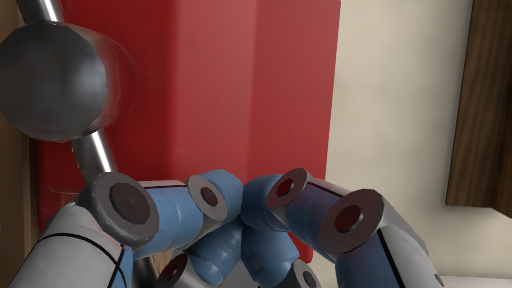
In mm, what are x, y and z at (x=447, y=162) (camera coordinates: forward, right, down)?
(922, 427, 41)

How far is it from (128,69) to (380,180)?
876 millimetres

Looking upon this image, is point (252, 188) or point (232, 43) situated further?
point (232, 43)

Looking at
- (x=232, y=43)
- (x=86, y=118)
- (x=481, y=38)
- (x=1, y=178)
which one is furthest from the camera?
(x=481, y=38)

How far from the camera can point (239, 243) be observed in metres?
0.118

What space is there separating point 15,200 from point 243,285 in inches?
32.96

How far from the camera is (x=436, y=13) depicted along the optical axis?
87.1cm

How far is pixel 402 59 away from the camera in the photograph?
0.885 m

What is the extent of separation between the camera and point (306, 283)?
11.3 cm

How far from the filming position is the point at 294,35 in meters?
0.144

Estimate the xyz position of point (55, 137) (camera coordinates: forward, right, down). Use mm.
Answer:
(101, -49, -2)

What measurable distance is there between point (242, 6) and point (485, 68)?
0.896 metres

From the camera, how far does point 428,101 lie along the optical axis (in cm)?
90.0

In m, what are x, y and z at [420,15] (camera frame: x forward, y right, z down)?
(0.872, 0.346, -0.271)

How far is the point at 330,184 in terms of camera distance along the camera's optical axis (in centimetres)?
9.2

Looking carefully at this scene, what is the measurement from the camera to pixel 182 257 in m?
0.116

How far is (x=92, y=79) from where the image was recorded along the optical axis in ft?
0.323

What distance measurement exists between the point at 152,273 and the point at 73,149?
0.041 metres

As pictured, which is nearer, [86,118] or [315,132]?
[86,118]

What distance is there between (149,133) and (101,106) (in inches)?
1.27

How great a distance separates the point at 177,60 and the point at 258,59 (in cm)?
2.9

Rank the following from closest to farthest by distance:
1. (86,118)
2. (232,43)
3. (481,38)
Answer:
(86,118), (232,43), (481,38)
